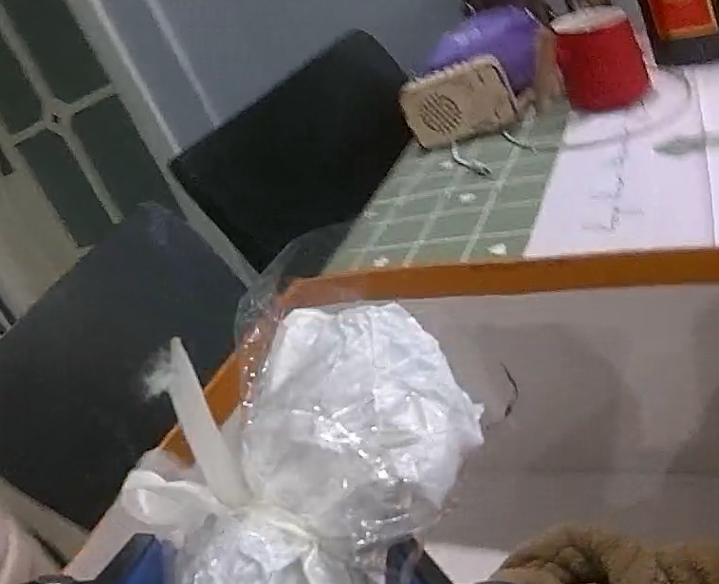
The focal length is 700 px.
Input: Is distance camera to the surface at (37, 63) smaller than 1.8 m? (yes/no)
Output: Yes
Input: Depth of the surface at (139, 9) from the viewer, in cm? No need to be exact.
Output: 109 cm
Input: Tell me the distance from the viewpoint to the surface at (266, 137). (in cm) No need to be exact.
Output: 69 cm
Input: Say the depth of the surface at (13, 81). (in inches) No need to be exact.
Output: 57 in
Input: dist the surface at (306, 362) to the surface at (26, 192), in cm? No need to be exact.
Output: 173 cm
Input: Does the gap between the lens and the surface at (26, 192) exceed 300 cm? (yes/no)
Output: No
